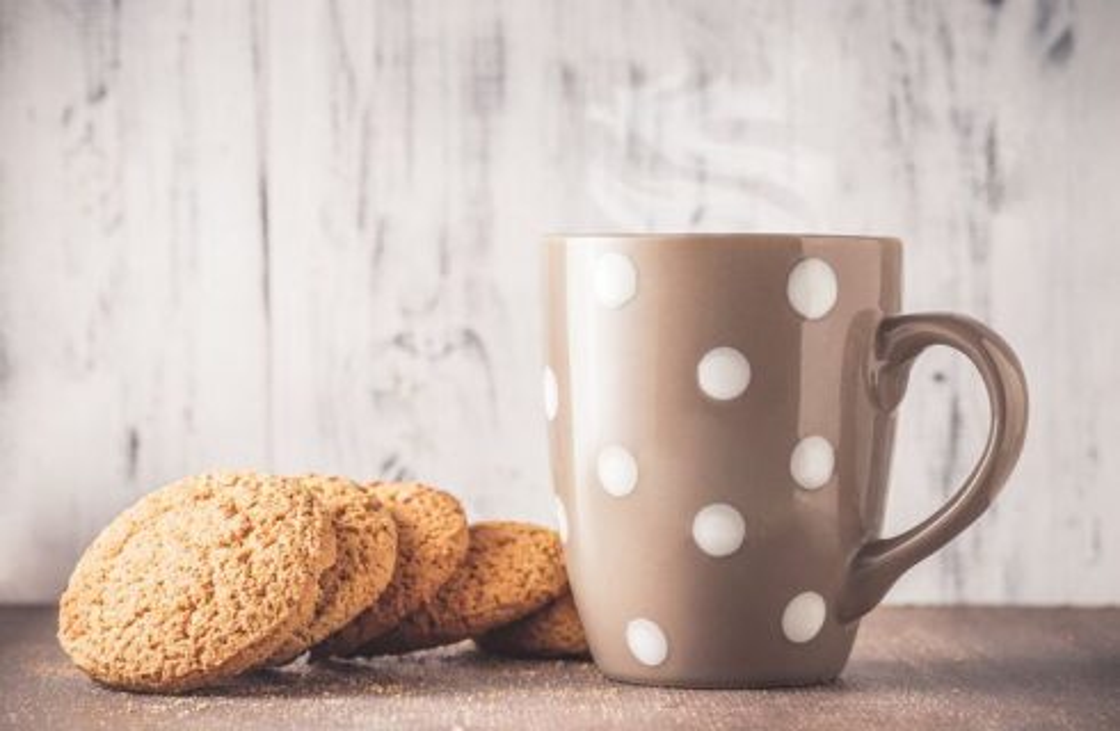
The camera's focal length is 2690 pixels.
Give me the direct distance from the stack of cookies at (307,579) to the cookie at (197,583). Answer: 0.026 m.
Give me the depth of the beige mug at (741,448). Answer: 0.627 m.
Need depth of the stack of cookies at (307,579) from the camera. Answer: 0.625 m.
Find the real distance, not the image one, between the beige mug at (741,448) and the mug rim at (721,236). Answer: 0.050 m.
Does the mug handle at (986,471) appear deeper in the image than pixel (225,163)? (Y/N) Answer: N.
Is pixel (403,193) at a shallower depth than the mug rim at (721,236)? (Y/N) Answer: N.
